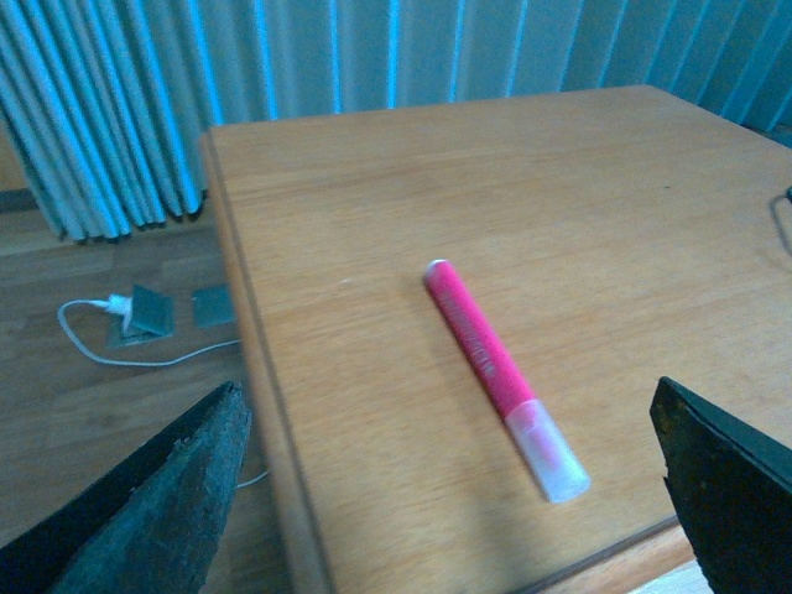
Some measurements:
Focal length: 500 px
1. is the pink marker at 495,371 thinner than 3.5 centimeters across
[A] Yes
[B] No
A
